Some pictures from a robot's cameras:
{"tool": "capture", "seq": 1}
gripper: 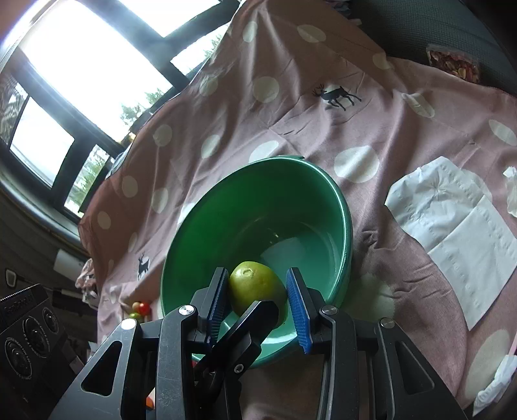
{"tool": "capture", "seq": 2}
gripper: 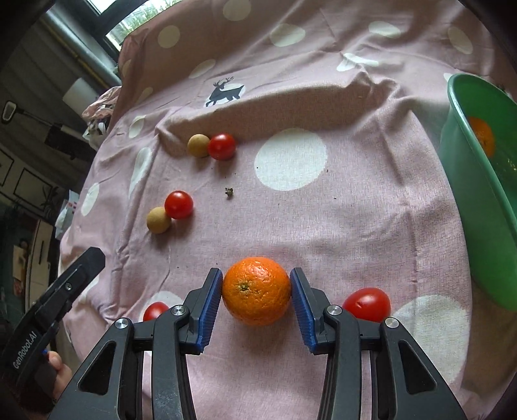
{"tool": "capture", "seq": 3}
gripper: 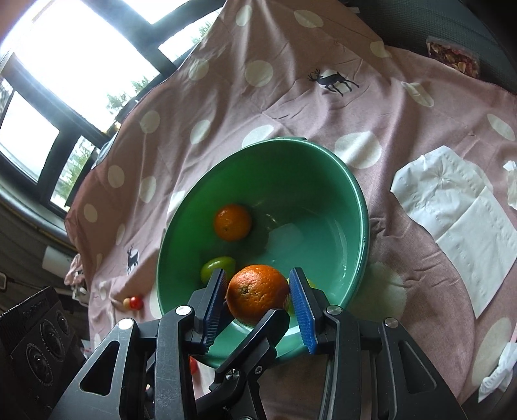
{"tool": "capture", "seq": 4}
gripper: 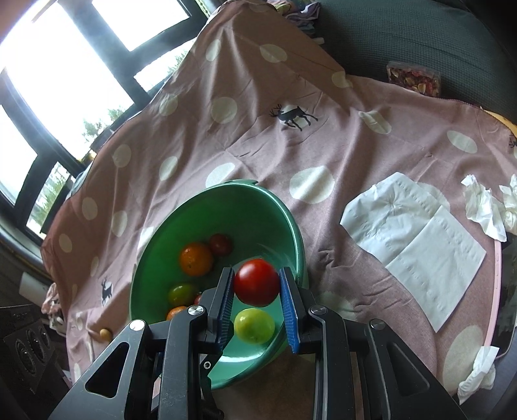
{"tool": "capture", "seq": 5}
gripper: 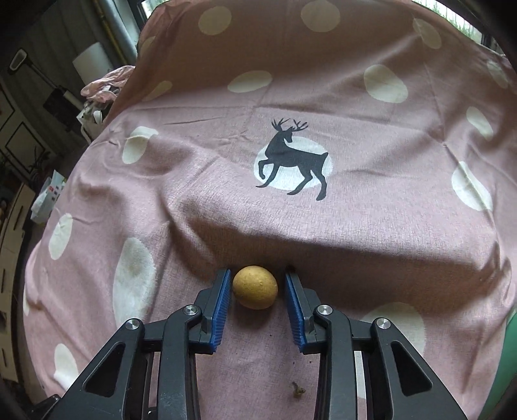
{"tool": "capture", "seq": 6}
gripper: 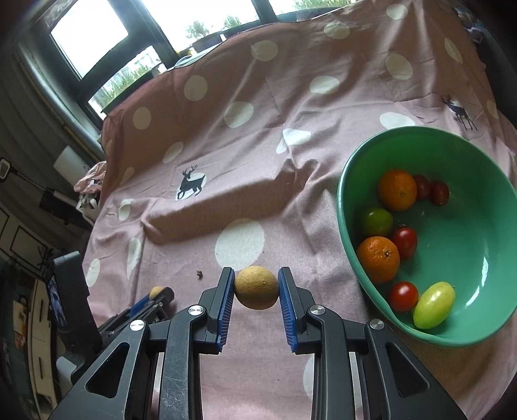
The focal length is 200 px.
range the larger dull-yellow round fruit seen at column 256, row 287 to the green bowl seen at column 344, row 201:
0.088 m
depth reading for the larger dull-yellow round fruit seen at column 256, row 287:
0.103 m
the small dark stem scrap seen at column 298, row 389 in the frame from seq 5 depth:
0.090 m
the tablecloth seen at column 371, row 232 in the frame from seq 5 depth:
0.100 m
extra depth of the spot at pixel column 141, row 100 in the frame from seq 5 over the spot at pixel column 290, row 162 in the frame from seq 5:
0.133 m
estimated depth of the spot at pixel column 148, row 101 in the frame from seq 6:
0.426 m
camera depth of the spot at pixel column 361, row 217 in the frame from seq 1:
0.185 m
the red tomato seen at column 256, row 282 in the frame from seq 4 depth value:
0.105 m
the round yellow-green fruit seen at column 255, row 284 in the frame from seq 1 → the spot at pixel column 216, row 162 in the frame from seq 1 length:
0.383 m
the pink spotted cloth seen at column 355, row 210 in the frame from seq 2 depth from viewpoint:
0.131 m
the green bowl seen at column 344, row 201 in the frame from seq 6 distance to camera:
0.137 m
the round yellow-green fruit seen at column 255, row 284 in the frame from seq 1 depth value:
0.107 m
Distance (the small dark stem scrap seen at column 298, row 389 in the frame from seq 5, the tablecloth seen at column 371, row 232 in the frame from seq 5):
0.107 m
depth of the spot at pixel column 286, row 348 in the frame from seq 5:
0.105 m
